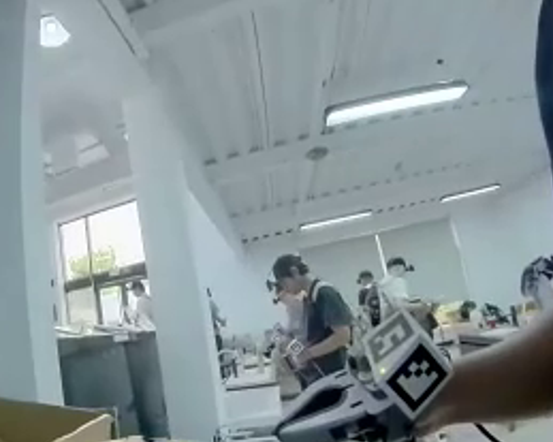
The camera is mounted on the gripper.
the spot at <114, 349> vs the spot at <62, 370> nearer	spot at <62, 370>
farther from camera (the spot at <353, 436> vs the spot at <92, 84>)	spot at <92, 84>
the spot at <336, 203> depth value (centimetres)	493
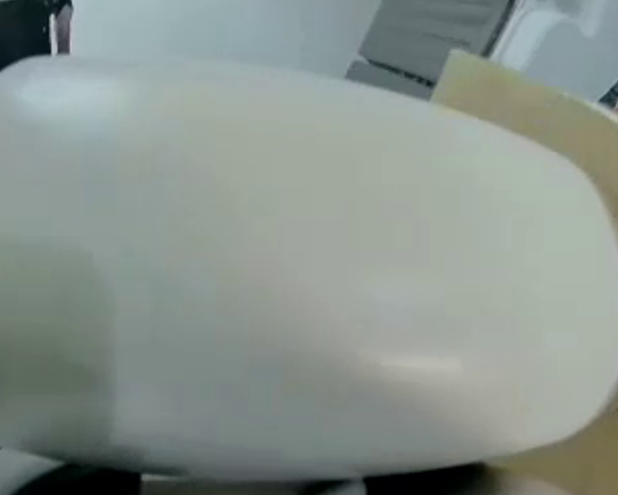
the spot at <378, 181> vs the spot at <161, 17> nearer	spot at <378, 181>
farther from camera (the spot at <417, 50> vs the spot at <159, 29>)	spot at <159, 29>
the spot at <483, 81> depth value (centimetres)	22
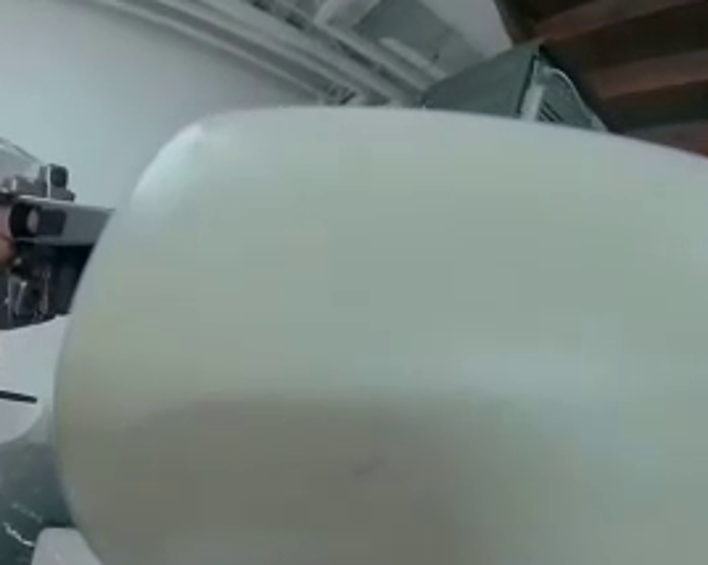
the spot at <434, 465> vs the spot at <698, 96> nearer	spot at <434, 465>
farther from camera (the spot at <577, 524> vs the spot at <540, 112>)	spot at <540, 112>
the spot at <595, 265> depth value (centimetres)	4
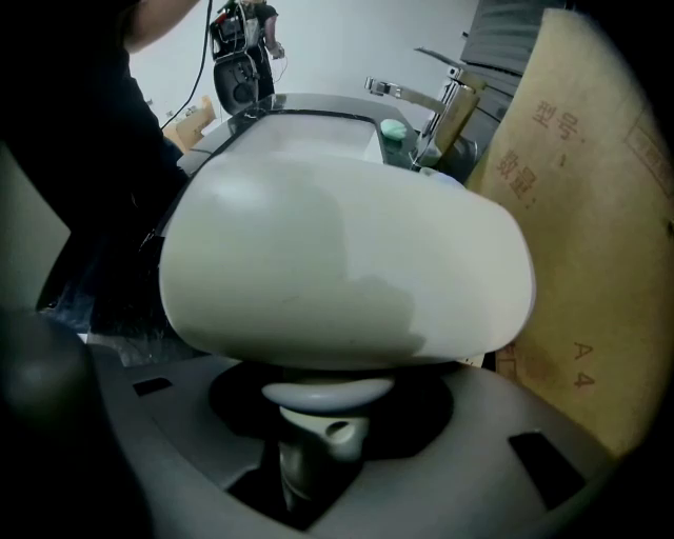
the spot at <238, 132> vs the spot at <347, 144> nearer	spot at <238, 132>
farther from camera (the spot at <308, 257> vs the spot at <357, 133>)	spot at <357, 133>
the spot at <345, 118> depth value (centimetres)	32
